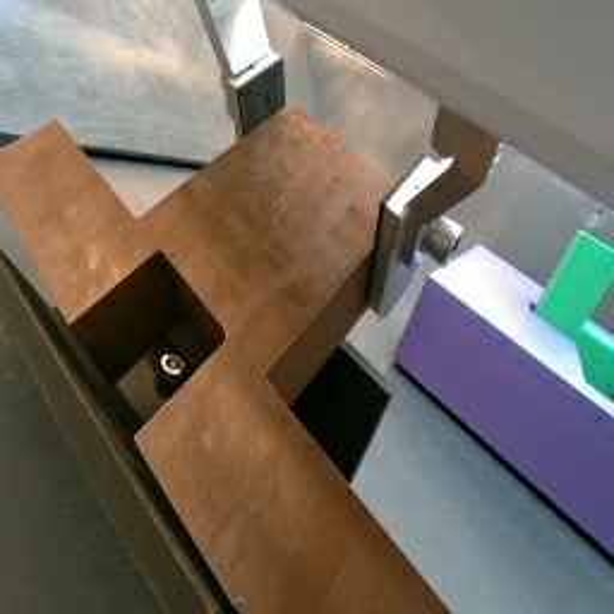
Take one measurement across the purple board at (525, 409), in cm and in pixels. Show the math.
True size: about 8.3 cm
Edge pixels: (492, 447), (576, 353)
Apparent size = sqrt((576 - 492)^2 + (447 - 353)^2) = 126 px
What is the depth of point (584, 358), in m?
0.278
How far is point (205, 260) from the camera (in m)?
0.108
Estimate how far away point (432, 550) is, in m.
0.157
